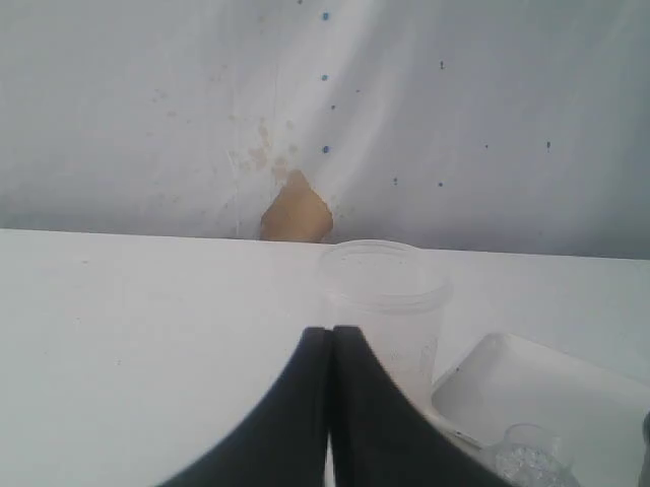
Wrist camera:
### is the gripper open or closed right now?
it looks closed

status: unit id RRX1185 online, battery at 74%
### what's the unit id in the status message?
RRX1185

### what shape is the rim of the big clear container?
its rim is round, looking like an oval from this angle.

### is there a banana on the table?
no, there isn't one

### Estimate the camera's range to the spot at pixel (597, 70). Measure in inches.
27.8

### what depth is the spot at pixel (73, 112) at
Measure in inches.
27.5

